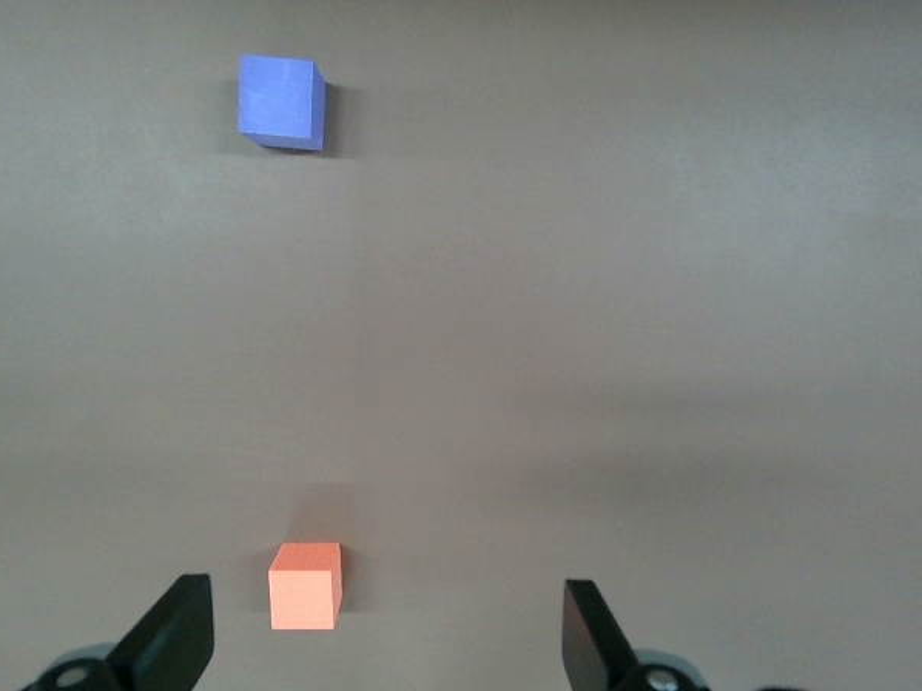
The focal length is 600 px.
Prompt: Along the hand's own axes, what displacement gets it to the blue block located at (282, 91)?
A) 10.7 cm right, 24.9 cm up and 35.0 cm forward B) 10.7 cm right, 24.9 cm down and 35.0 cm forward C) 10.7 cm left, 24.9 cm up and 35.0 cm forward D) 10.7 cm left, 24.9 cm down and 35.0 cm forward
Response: C

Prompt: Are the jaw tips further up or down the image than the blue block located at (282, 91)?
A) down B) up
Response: A

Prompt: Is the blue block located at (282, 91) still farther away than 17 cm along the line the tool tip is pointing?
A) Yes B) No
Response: A

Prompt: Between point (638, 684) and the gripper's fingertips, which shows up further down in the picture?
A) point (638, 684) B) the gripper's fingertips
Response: A

